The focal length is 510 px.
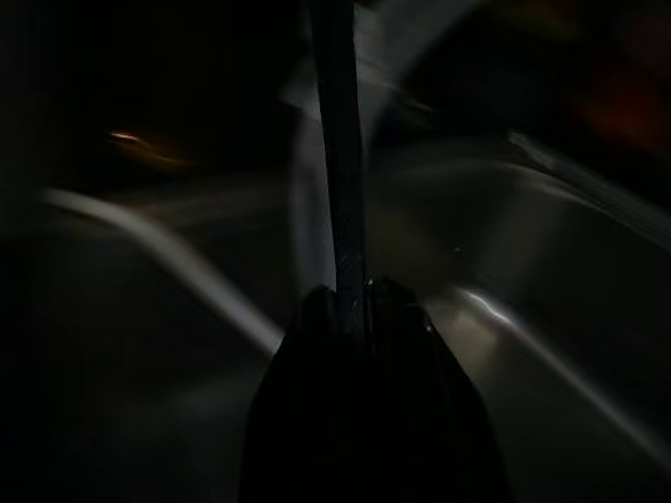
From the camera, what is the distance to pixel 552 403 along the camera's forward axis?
0.548 m

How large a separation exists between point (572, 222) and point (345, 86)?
0.534m

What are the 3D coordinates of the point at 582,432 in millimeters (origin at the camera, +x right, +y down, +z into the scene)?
(244, 178, 525)

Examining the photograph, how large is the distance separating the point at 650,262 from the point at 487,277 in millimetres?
167

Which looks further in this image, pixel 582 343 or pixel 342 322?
pixel 582 343

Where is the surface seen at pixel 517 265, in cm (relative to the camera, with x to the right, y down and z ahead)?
(20.8, 1.6, 59.6)

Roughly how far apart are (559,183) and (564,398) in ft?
0.744

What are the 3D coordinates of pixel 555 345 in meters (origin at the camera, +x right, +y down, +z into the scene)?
(0.245, 0.105, 0.589)

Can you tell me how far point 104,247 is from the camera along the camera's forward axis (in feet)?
1.110

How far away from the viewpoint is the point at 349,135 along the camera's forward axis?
83mm

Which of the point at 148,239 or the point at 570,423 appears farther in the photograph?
the point at 570,423

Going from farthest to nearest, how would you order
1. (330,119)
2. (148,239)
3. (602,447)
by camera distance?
(602,447) → (148,239) → (330,119)

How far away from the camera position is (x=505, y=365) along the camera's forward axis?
58.0 centimetres

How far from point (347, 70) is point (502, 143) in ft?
1.808

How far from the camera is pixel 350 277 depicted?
0.310 feet

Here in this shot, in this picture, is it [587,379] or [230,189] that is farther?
[587,379]

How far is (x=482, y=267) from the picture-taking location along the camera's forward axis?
2.013 ft

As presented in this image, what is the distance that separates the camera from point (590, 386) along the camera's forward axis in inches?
21.95

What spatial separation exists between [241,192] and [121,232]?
3.91 inches

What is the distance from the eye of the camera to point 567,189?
55.4cm

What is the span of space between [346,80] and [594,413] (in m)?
0.565

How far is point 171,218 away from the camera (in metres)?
0.371

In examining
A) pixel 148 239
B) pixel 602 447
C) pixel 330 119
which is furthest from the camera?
pixel 602 447
